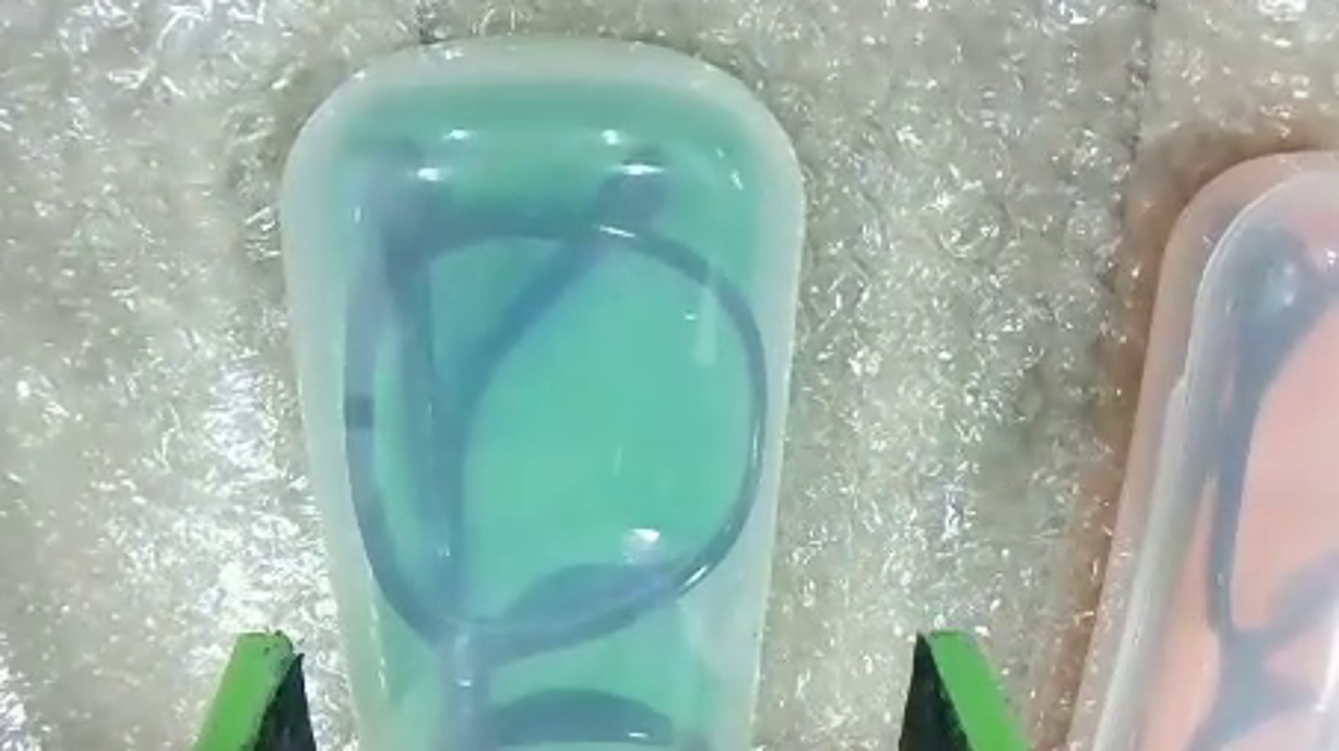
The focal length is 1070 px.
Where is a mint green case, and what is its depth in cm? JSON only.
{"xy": [542, 515], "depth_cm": 13.2}
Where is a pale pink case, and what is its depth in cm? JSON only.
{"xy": [1305, 489], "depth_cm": 13.3}
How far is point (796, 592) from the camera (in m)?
0.17
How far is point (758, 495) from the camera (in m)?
0.15
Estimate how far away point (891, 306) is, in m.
0.14
